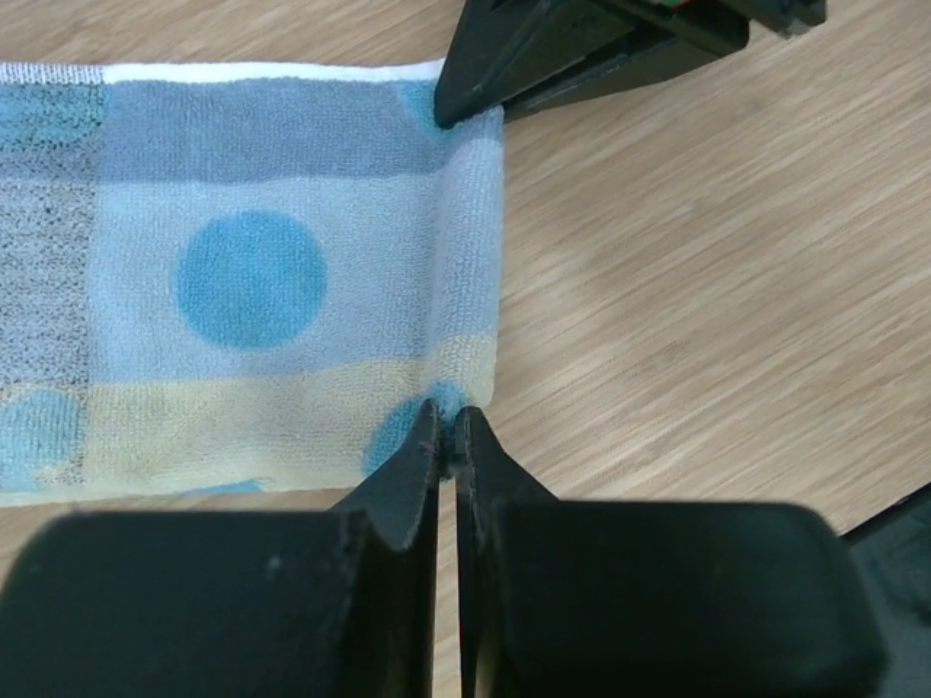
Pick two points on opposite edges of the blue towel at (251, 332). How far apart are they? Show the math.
Physical span ≈ 13.9 cm
Edge pixels: (250, 65), (252, 491)
Span in the image = √((252 − 250)² + (491 − 65)²) = 426 px
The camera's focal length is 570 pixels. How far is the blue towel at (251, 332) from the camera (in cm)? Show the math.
Distance from the camera = focal length × physical span / span in the image = 570 × 13.9 / 426 = 18.6 cm
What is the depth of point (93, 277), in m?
0.173
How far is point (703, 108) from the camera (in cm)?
20.0
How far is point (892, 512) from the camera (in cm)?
20.9
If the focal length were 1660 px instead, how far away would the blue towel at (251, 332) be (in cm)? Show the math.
Distance from the camera = focal length × physical span / span in the image = 1660 × 13.9 / 426 = 54.2 cm
